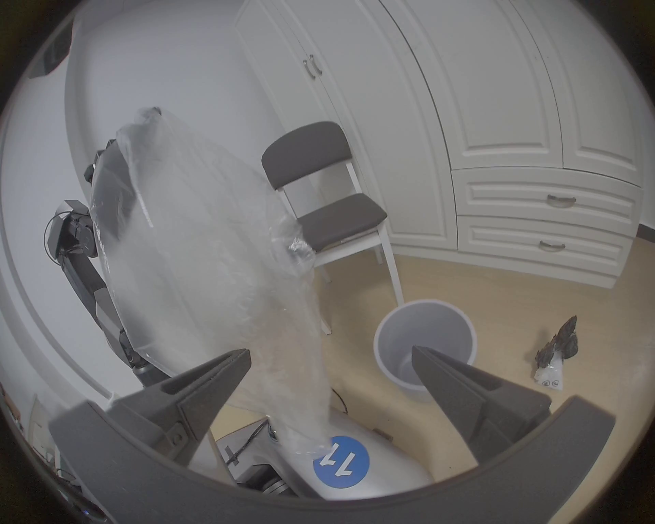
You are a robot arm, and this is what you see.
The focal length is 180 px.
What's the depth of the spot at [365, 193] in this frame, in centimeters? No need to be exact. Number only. 85
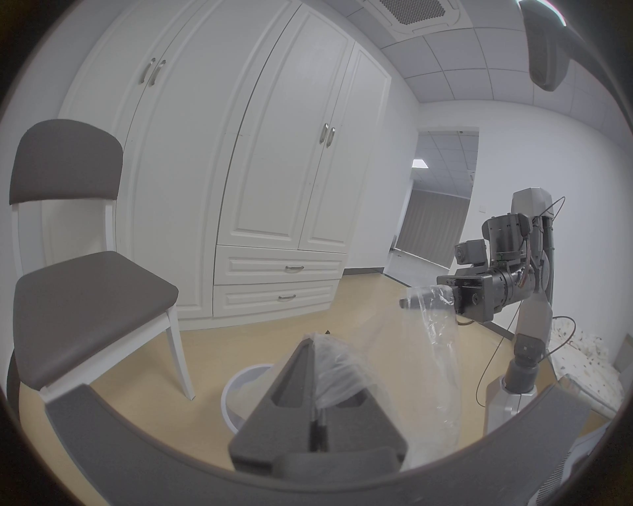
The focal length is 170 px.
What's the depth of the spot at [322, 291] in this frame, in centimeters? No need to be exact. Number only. 112
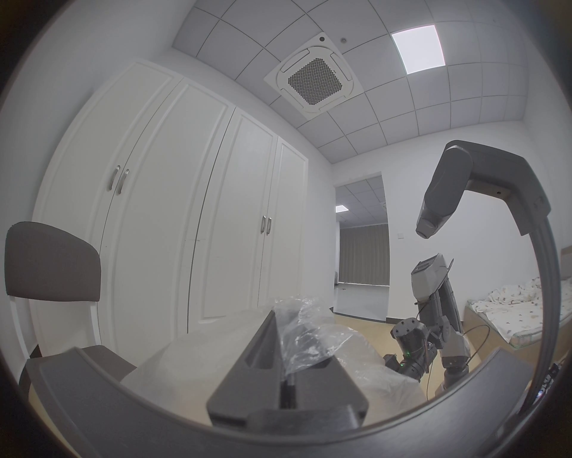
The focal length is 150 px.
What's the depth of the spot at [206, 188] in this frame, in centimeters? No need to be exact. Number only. 70
